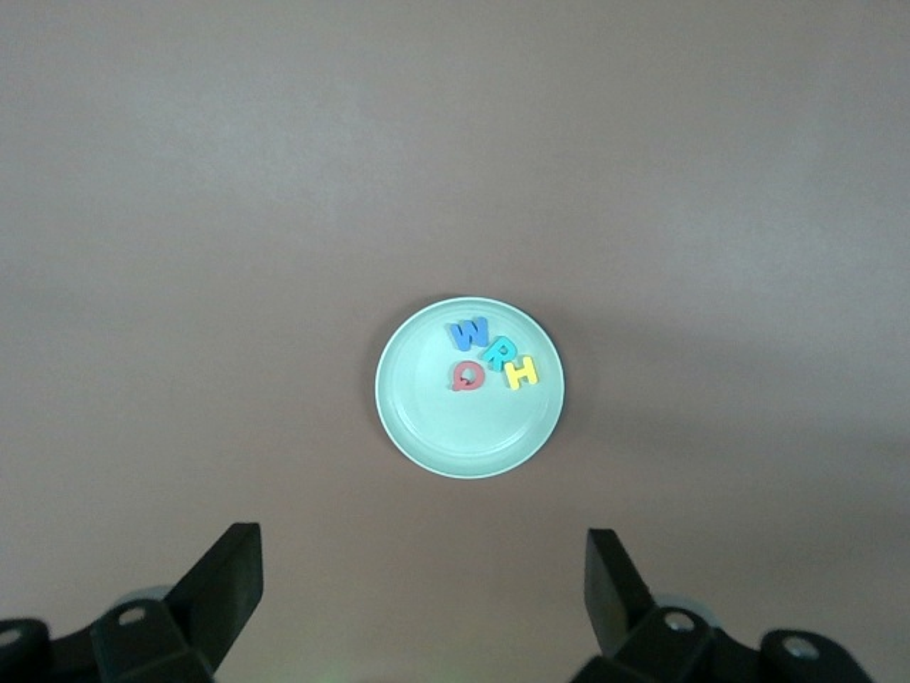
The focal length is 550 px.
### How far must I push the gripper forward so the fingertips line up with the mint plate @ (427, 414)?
44.2 centimeters.

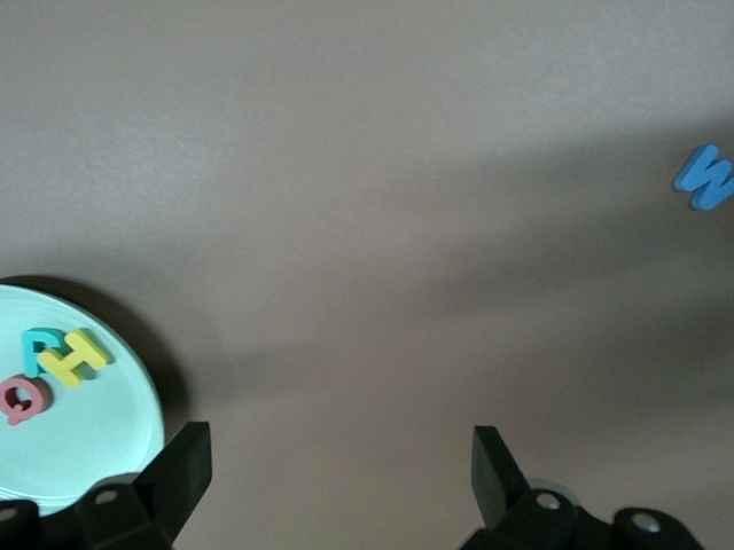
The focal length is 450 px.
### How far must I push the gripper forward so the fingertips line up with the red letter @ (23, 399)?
14.9 centimeters.

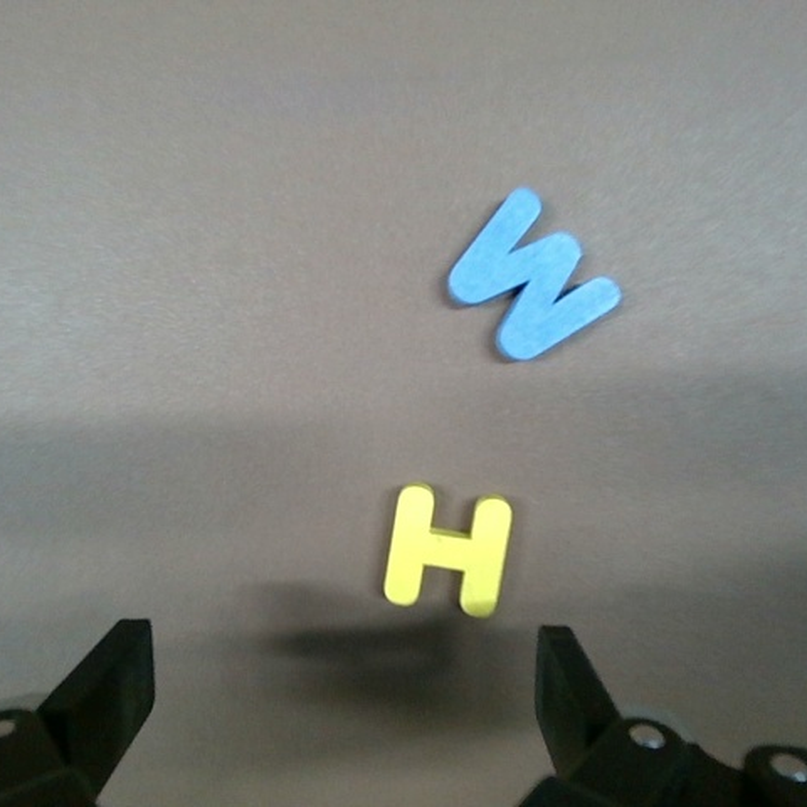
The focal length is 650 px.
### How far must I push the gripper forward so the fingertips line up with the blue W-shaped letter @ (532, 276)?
0.8 centimeters.

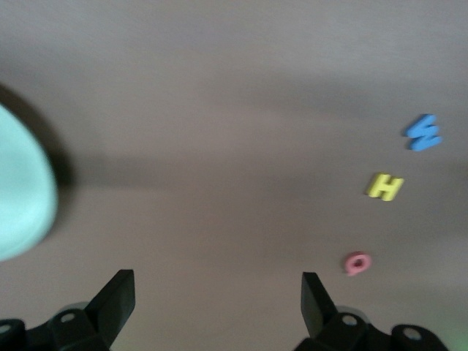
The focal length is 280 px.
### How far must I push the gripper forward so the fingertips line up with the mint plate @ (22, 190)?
12.9 centimeters.

